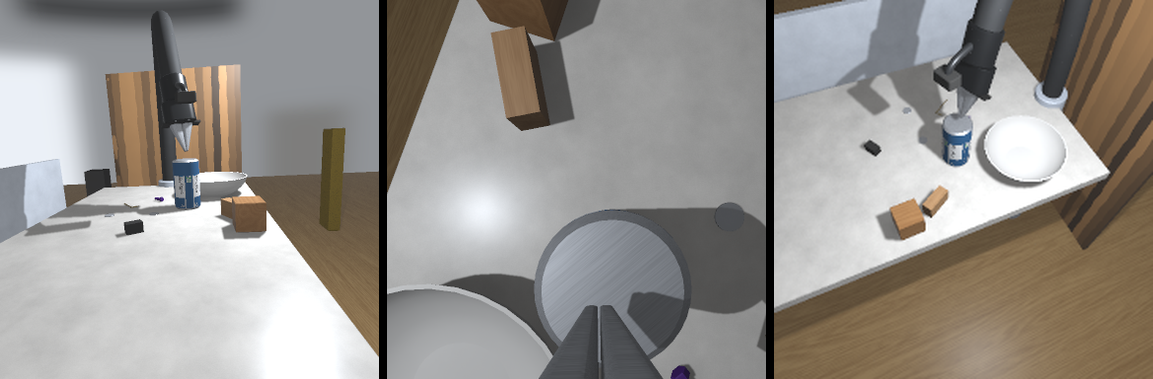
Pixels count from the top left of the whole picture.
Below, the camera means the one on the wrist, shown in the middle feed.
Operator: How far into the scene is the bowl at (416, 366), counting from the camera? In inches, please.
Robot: The depth is 10.0 in.
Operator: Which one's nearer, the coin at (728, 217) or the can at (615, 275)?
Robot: Going with the can.
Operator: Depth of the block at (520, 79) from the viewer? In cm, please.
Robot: Estimated at 22.5 cm.
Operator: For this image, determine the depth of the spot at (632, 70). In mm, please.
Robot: 253 mm or so.
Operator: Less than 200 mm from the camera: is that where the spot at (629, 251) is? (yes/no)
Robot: Yes
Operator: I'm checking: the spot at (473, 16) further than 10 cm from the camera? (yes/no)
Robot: Yes
